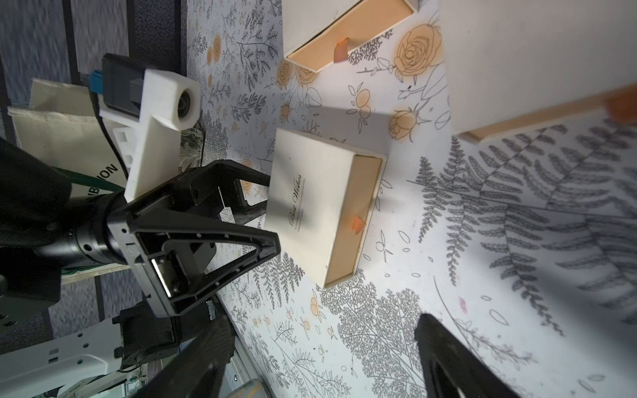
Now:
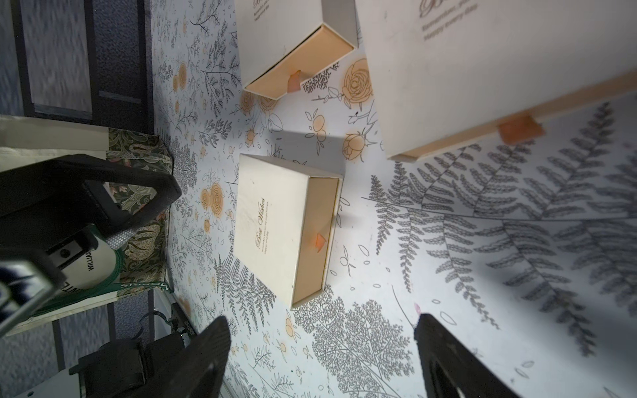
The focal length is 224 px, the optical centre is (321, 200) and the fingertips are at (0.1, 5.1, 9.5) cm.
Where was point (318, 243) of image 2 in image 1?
[356, 225]
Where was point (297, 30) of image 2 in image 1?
out of view
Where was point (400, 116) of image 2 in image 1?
[477, 86]
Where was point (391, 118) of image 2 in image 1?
[464, 88]
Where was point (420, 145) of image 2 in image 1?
[495, 121]
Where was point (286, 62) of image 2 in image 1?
[336, 27]
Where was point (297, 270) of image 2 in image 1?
[333, 251]
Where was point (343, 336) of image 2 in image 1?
[372, 322]
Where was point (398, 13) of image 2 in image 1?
out of view
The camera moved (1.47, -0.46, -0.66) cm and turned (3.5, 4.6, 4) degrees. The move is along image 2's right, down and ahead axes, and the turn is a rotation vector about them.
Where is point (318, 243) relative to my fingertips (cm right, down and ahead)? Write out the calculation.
Match in image 1: (356, 225)
Lens distortion: small
Without the rotation = (356, 225) rotated by (-3.5, -4.6, -4) degrees = (340, 237)
Disparity in x = 340 − 318 = 22 px
Pixels from centre = 340 − 321 = 19 px
Depth = (focal length × move right − pixels from centre × move ahead) / disparity = (224 × 1.47 − 19 × (-0.66)) / 22 = (329.28 − (-12.54)) / 22 = 341.82 / 22 = 15.5 cm
Right of the camera ≈ -0.2 cm
Down from the camera ≈ 2.8 cm
From the fingertips = (right, down, depth) − fingertips = (-0.2, 2.8, 15.5) − (0.1, 5.1, 9.5) = (-0.3, -2.3, 6.0) cm
Is that point where the fingertips would close? no
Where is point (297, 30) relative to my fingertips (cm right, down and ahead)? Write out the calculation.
Match in image 1: out of view, so can't triangulate
Depth by eye ≈ 14.0 cm
Right of the camera ≈ -1.5 cm
Down from the camera ≈ -10.0 cm
From the fingertips = (right, down, depth) − fingertips = (-1.5, -10.0, 14.0) − (0.1, 5.1, 9.5) = (-1.6, -15.1, 4.5) cm
Is that point where the fingertips would close? no
